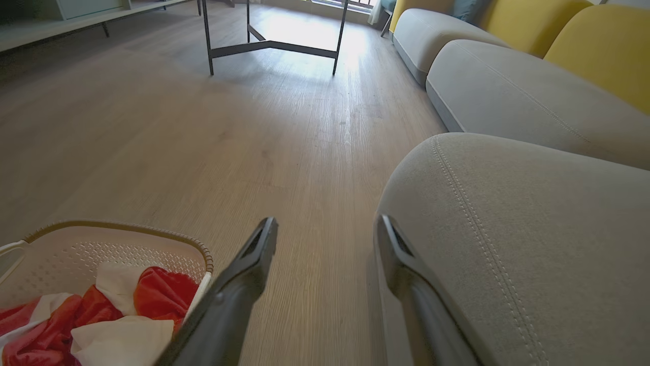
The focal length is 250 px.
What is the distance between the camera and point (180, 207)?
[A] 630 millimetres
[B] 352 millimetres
[A] 630 millimetres
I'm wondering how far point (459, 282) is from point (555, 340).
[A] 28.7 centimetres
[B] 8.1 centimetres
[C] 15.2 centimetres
[B] 8.1 centimetres
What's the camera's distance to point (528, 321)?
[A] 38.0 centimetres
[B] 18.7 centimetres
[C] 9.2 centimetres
[B] 18.7 centimetres
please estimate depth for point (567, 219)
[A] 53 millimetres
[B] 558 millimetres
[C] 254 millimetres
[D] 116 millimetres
[C] 254 millimetres
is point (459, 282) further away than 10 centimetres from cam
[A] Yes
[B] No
[A] Yes
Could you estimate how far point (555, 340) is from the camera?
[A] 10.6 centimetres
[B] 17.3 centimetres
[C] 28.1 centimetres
[B] 17.3 centimetres
